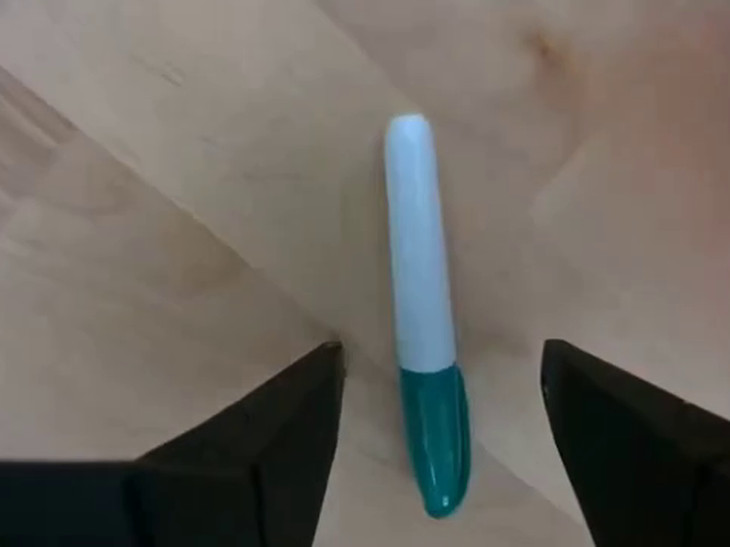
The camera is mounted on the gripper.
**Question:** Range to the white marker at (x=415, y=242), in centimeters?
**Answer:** 10.5 centimeters

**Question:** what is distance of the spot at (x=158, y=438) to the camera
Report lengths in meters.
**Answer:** 0.116 meters

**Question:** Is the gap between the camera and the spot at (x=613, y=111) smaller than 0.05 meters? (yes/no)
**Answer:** no

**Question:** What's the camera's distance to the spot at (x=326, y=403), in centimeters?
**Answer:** 8.8 centimeters

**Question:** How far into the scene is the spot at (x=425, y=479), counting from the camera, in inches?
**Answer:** 4.6 inches

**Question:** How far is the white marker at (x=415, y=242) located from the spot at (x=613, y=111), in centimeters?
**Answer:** 5.7 centimeters

